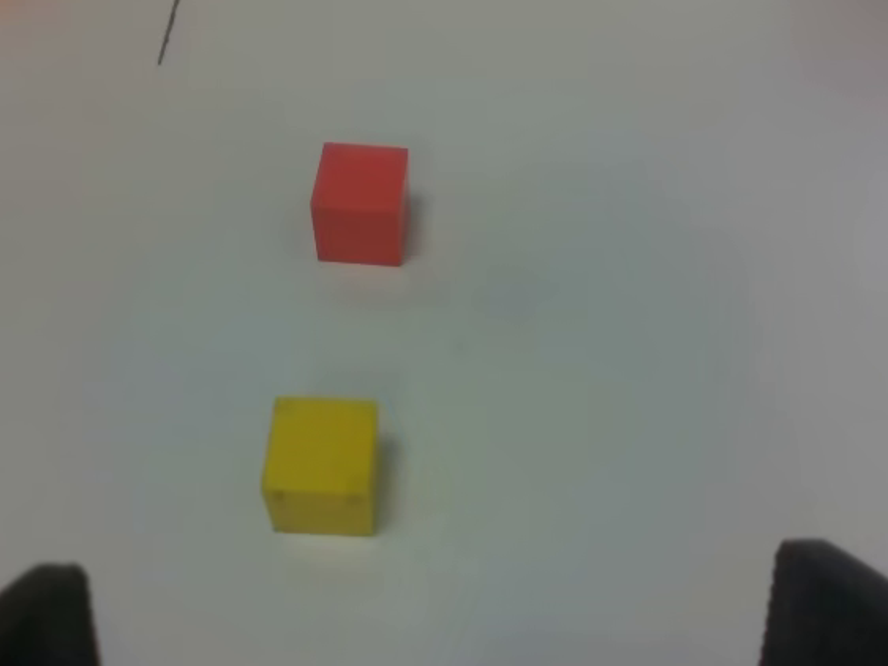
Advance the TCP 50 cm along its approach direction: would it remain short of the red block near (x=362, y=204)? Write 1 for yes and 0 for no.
0

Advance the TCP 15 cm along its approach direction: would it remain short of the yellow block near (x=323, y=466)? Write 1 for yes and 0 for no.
1

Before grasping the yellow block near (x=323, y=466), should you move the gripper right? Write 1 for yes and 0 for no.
0

